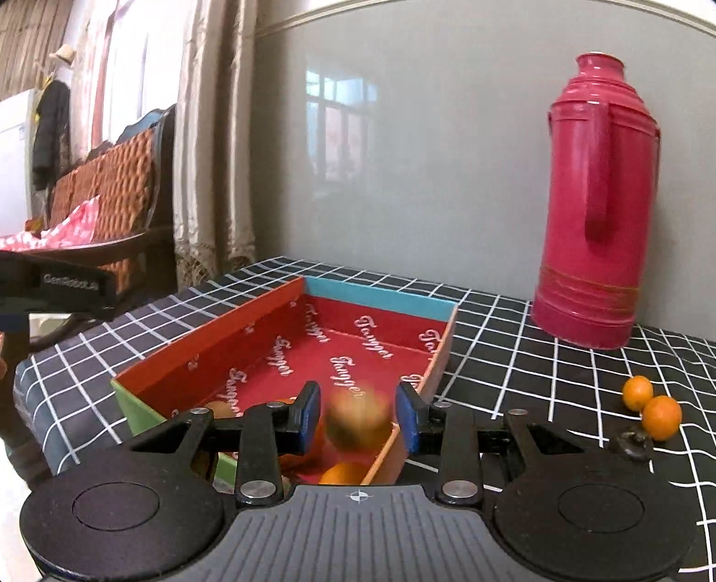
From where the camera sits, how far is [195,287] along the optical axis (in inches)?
19.91

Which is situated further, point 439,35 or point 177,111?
point 177,111

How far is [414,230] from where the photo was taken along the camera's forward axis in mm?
572

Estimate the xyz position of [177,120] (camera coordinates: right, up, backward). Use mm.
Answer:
(-387, 371, -604)

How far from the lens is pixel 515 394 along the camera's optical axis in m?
0.26

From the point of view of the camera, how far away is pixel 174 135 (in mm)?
618

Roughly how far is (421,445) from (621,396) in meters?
0.28

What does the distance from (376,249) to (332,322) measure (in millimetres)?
280

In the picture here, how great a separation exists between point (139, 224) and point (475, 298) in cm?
76.8

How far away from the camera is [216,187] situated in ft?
2.10

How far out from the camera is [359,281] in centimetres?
54.6

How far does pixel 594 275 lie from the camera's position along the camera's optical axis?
0.32 metres

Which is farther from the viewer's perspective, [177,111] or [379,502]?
[177,111]

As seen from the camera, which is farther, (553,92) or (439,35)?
(439,35)

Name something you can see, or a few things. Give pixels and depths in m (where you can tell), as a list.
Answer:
- checked tabletop (520,357): 0.322 m
- orange (346,473)
- red tray (272,311): 0.322 m
- dark fruit (631,444): 0.162 m
- pink thermos (598,204): 0.274 m

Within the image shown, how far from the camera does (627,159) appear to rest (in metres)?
0.26

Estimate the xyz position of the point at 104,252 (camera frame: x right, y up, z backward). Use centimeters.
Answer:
(-53.2, 8.7, -57.8)

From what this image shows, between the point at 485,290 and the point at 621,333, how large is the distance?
0.794 ft
